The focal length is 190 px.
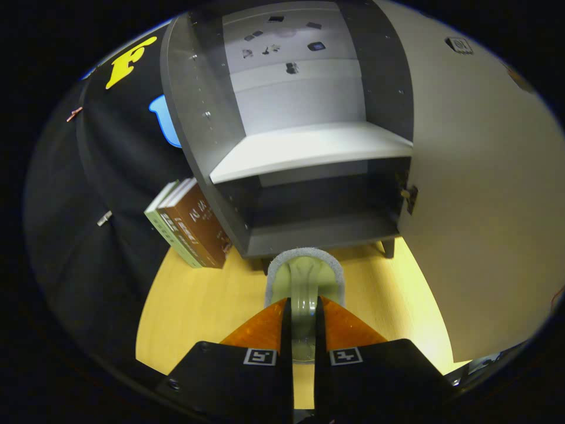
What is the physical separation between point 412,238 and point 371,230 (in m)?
0.094

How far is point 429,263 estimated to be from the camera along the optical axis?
23.6cm

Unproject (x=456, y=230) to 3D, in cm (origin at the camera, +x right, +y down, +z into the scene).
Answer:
(21.6, 2.4, 16.8)

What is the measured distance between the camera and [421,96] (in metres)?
0.165

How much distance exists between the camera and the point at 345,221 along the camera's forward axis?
0.415 m

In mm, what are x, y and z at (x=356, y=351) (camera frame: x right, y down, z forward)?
(29, 69, 57)

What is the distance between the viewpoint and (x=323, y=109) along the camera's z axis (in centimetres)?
44.3

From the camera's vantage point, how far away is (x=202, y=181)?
284 mm

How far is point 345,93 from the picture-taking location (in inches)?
15.91

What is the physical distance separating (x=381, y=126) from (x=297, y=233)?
1.133 ft

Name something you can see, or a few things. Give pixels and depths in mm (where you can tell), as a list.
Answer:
- dark grey cabinet (200, 136): 271 mm
- yellow wooden tabletop (200, 306): 426 mm
- pale green slipper (306, 281)
- hinge (409, 195): 280 mm
- white shelf (307, 151): 302 mm

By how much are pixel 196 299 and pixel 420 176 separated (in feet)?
1.990

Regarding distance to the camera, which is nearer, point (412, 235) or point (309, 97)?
point (412, 235)

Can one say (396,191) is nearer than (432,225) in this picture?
No

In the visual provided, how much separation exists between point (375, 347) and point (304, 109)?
0.548 metres

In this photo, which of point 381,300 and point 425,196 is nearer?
point 425,196

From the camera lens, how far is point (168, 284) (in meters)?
0.516

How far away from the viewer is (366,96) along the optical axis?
385mm
